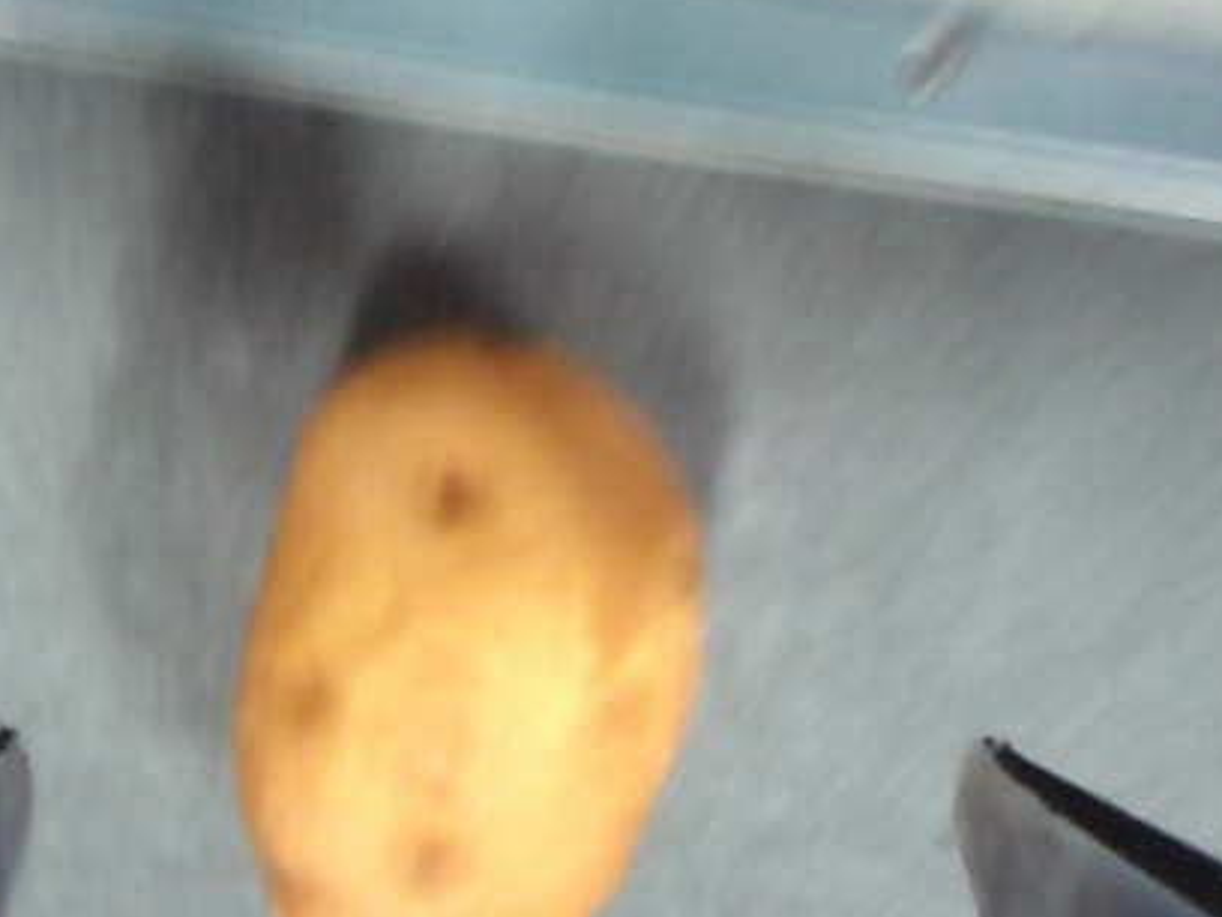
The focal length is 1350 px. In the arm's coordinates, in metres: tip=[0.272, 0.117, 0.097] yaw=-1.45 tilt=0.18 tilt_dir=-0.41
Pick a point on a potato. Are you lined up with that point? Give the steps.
Potato: at (468, 657)
Spot straight below the gripper: (492, 665)
Error right in the picture: about -0.003 m
Error up in the picture: about 0.000 m
Picture right, in the arm's axes = (cos(yaw), sin(yaw)) = (cos(-1.45), sin(-1.45)) = (0.121, -0.993)
Picture up, in the arm's axes = (-sin(yaw), cos(yaw)) = (0.993, 0.121)
Move = error right * picture right + error up * picture up = -0.003 * (0.121, -0.993) + 0.000 * (0.993, 0.121) = (0.000, 0.003) m
Target = tip + move = (0.272, 0.117) + (0.000, 0.003) = (0.272, 0.120) m
Length of the move = sqrt(0.000^2 + 0.003^2) = 0.003 m
Lined up (within 0.02 m)? 0.003 < 0.02, so yes
